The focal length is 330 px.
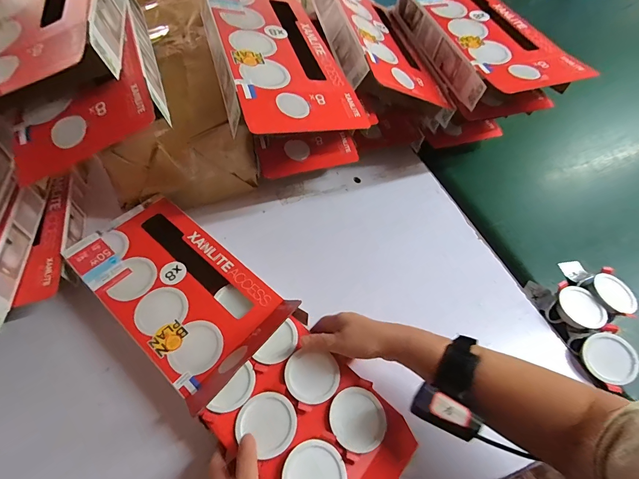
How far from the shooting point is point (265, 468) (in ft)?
1.228

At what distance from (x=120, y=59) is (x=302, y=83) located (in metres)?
0.244

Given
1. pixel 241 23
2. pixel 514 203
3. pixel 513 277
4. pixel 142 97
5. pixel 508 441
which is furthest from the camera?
pixel 514 203

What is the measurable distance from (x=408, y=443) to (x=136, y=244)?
499mm

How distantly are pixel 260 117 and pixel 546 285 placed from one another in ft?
1.842

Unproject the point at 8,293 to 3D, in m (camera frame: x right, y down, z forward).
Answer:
(-0.450, 0.078, 0.480)

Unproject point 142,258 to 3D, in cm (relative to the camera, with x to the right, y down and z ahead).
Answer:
(-28.3, 3.1, 52.9)

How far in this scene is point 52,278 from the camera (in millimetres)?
515

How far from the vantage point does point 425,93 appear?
60.0 centimetres

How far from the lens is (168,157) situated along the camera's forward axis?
1.813ft

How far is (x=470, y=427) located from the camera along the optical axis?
344 mm

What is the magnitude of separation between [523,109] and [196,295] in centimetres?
68.9

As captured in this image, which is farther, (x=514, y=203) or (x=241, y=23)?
(x=514, y=203)

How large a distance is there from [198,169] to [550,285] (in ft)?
2.161

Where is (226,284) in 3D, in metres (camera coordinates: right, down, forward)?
(-0.145, 0.070, 0.514)

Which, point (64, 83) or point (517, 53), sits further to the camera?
point (517, 53)

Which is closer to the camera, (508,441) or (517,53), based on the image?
(508,441)

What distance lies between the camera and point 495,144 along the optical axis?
35.46 inches

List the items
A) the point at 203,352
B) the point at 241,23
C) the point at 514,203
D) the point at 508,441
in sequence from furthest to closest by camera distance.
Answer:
the point at 514,203, the point at 241,23, the point at 203,352, the point at 508,441

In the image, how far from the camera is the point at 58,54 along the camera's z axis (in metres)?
0.363

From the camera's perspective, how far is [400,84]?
1.847ft

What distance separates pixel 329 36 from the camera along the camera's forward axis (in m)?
0.664
